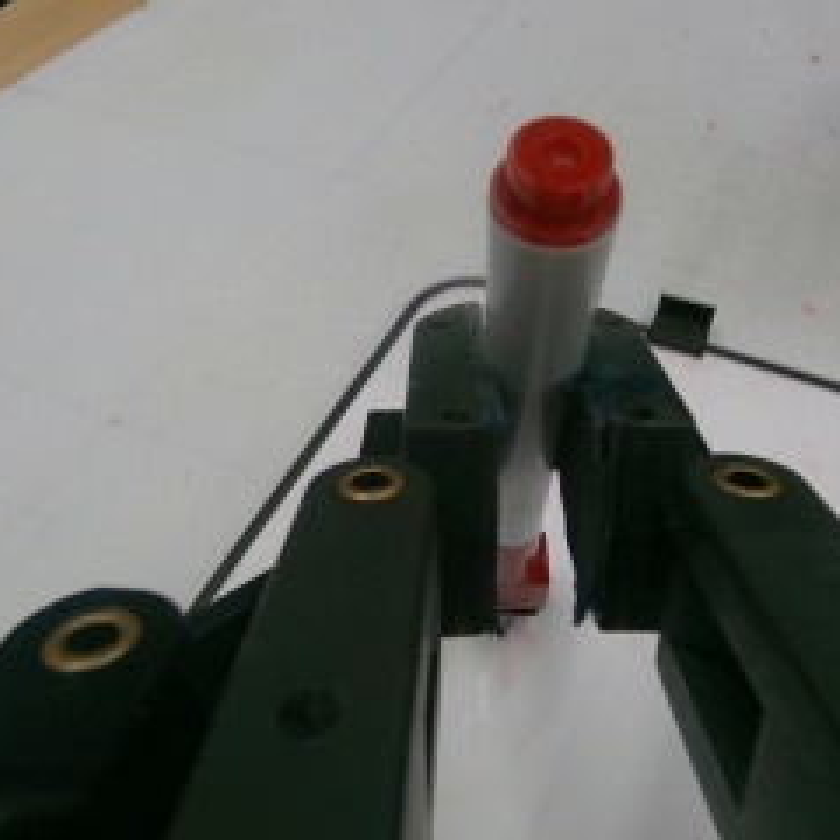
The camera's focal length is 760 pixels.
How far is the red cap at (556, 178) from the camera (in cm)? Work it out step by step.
True size ≈ 1.1 cm
Edges: (556, 117), (556, 246)
Size in the image = 246 - 117 = 129 px
Distance from the camera = focal length * true size / size in the image = 760 * 1.1 / 129 = 6.5 cm
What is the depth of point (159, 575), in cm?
16.8
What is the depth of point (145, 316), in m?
0.220
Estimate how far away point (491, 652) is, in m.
0.154
